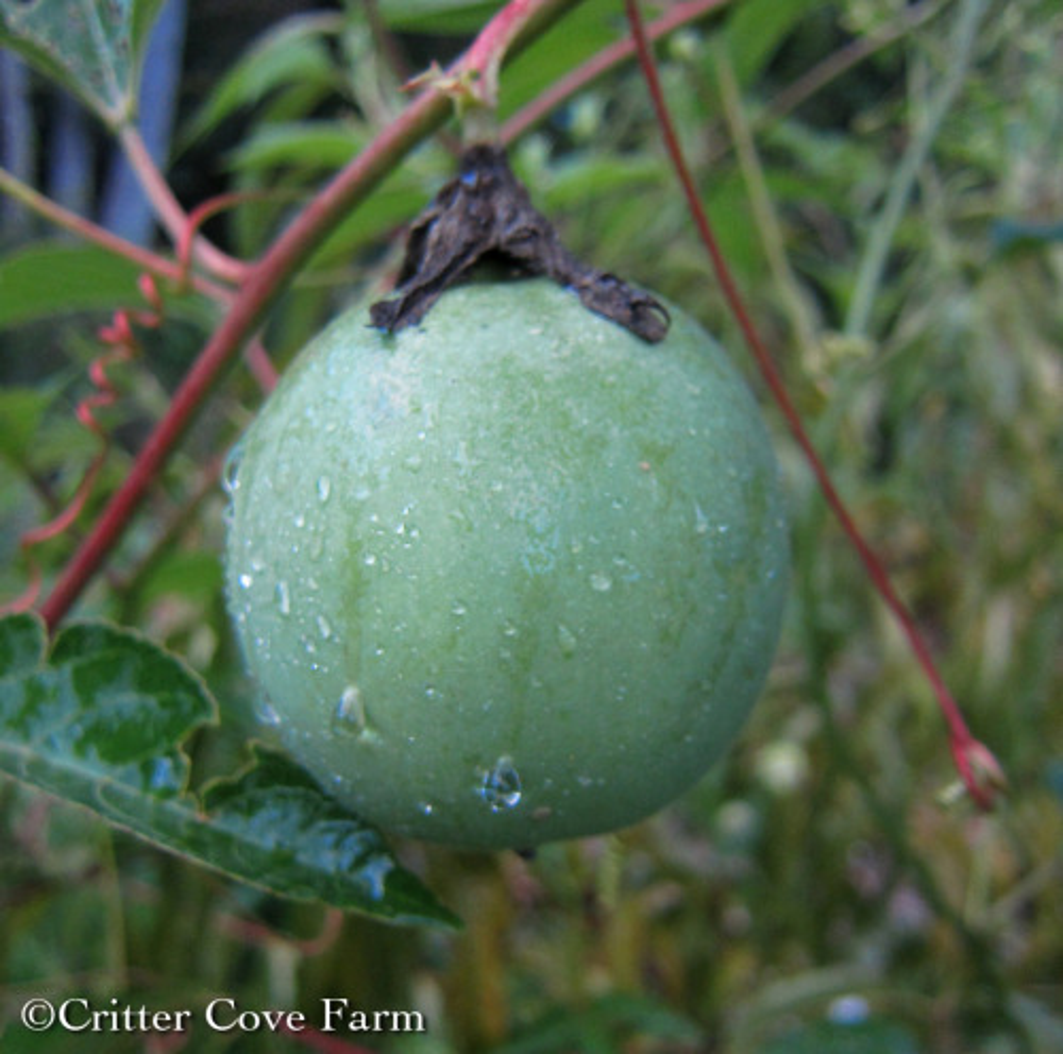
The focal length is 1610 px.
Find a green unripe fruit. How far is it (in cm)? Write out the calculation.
Pixel: (509, 566)
Opposite edges: (237, 625), (781, 502)
Span in the image = √((781 − 237)² + (625 − 502)²) = 558 px
True span ≈ 5.0 cm
Depth = focal length × true span ÷ span in the image = 1610 × 5.0 ÷ 558 = 14.4 cm
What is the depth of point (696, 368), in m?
0.155
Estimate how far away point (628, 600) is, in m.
0.142
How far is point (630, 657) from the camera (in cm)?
14.2
